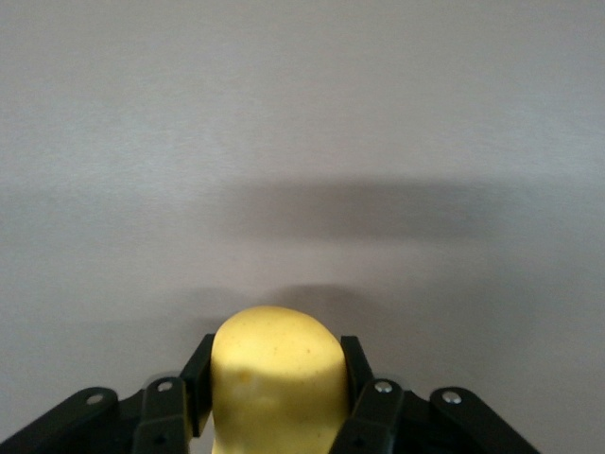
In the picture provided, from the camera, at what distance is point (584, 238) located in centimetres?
18.1

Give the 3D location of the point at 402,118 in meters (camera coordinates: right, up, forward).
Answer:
(0.046, 0.053, 0.172)

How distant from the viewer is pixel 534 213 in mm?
180

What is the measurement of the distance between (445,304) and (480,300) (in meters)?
0.018

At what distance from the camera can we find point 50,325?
184 millimetres

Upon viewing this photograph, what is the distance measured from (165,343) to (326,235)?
9.7 centimetres

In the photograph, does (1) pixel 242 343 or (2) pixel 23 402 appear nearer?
(1) pixel 242 343

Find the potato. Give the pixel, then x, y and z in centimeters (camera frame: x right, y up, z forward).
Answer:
(278, 374), at (-0.9, -4.7, 12.1)

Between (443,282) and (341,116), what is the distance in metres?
0.095

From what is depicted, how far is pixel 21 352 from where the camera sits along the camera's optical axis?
184mm

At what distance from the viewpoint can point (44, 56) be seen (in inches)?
6.82

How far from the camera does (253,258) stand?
7.06 inches

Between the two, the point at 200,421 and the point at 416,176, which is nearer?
the point at 200,421

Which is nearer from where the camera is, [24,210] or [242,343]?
[242,343]

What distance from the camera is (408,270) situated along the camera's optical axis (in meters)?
0.180

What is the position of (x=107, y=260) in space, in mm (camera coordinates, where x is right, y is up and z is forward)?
(-100, -15, 183)

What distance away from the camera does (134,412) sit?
0.108 meters

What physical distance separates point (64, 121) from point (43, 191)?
0.036 m
